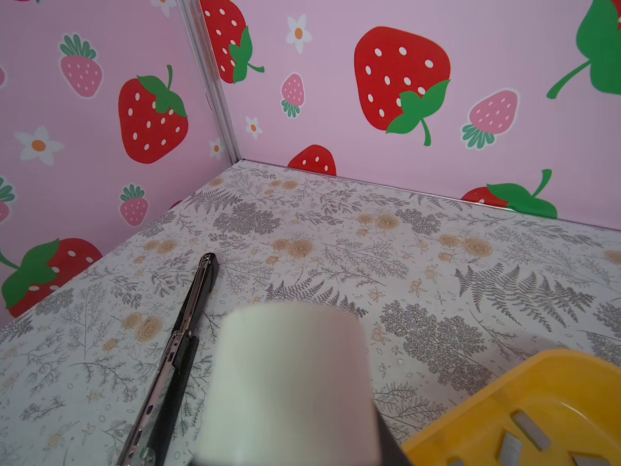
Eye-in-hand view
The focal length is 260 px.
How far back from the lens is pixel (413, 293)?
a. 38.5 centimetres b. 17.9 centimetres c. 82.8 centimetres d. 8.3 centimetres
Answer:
a.
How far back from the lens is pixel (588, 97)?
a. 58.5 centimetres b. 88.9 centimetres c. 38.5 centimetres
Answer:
c.
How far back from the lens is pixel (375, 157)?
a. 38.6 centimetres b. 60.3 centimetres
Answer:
b.
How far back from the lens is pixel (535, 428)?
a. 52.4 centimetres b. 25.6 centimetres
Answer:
b.
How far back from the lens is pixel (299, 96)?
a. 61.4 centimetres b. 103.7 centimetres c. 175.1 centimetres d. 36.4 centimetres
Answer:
a.
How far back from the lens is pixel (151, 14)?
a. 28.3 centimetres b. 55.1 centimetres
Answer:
b.
